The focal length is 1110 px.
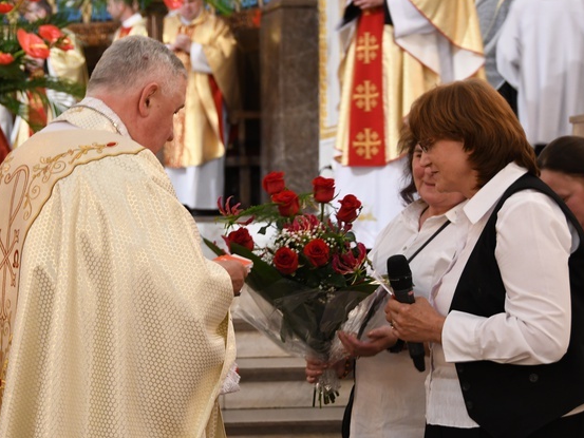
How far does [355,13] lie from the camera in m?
7.51

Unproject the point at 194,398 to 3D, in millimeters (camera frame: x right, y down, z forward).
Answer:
(-241, 445, 2738)

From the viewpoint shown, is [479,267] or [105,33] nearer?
[479,267]

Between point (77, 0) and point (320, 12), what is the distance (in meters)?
1.98

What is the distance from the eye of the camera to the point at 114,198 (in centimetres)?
268

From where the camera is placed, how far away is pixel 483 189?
8.46ft

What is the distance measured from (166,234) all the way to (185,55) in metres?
7.60

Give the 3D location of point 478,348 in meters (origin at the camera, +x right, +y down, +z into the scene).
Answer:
(0.41, 0.29, 2.46)

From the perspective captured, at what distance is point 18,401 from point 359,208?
1036mm

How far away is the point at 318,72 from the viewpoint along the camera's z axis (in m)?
9.61

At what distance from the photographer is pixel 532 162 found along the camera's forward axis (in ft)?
8.57

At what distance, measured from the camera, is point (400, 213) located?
3.35 meters

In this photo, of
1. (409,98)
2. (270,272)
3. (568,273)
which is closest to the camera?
(568,273)

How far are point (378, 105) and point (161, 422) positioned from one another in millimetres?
5123

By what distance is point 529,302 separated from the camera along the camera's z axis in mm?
2409

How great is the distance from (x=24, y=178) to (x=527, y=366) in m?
1.32

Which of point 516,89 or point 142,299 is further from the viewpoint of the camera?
point 516,89

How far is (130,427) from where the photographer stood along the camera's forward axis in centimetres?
265

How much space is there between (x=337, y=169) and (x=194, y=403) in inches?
206

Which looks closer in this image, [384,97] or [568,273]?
[568,273]

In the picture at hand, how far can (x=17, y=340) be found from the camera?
8.68ft

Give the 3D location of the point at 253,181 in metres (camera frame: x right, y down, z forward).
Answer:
(-0.38, -0.38, 11.08)

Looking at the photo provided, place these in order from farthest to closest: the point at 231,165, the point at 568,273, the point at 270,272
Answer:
the point at 231,165
the point at 270,272
the point at 568,273
